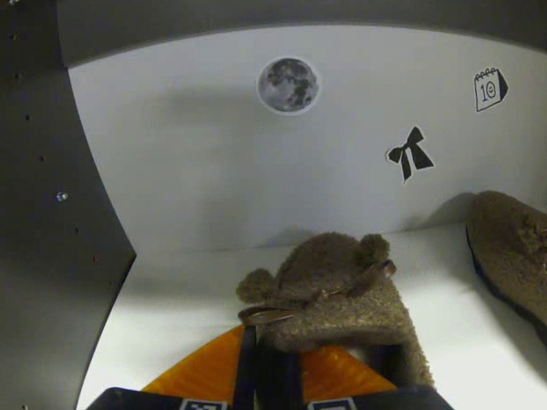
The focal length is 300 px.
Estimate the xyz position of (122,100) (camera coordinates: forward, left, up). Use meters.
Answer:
(0.175, 0.107, 0.083)

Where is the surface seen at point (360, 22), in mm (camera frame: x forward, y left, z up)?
(143, -56, 129)

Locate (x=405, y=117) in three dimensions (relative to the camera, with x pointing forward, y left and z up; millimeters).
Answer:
(181, -93, 69)

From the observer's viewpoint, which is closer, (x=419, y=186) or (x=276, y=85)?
(x=276, y=85)

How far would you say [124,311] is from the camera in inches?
7.77

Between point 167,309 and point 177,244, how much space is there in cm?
7.3

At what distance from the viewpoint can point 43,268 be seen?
0.131 meters

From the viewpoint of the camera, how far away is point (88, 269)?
0.589 feet

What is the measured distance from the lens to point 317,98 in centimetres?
17.6

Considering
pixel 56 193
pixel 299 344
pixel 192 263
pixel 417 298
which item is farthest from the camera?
pixel 192 263

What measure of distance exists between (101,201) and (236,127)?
0.428 feet

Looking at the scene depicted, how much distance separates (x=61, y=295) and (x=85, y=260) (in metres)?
0.041

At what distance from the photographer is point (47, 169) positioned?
0.144 meters

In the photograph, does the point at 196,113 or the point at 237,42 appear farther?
the point at 196,113

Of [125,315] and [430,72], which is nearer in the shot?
[430,72]

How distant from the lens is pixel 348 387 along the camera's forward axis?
0.267 feet

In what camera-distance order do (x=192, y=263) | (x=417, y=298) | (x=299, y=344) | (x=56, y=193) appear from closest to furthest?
1. (x=299, y=344)
2. (x=56, y=193)
3. (x=417, y=298)
4. (x=192, y=263)

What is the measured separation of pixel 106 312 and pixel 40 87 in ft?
0.636

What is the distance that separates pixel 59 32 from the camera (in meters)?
0.131

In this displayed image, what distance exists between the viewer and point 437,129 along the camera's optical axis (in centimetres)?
18.6

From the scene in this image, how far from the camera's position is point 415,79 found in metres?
0.164

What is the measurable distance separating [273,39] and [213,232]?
17.8 cm

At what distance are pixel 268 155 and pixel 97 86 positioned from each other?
5.55 inches
